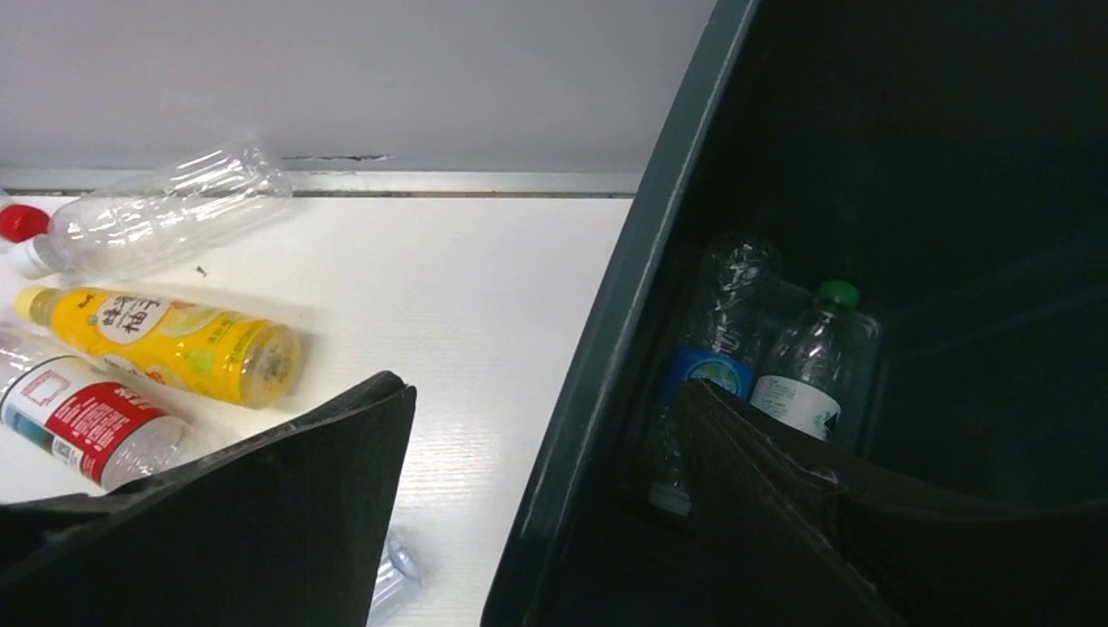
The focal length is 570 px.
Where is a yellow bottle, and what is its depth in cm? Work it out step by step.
Position in the image: (221, 353)
Endpoints: (146, 376), (166, 299)
Apparent size = √((166 − 146)² + (376 − 299)²) = 80 px
Physical size ≈ 5.8 cm
Depth = focal length × physical size / apparent size = 570 × 5.8 / 80 = 41.3 cm
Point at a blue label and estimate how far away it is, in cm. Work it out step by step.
Position in the image: (694, 362)
Endpoints: (667, 374), (751, 374)
Apparent size = 751 − 667 = 84 px
Physical size ≈ 6.7 cm
Depth = focal length × physical size / apparent size = 570 × 6.7 / 84 = 45.5 cm
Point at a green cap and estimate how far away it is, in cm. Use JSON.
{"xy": [836, 290], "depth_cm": 47.3}
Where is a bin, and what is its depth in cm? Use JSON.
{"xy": [886, 129], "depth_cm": 32.8}
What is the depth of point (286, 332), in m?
0.431
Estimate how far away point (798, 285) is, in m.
0.500
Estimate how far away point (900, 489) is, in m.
0.072
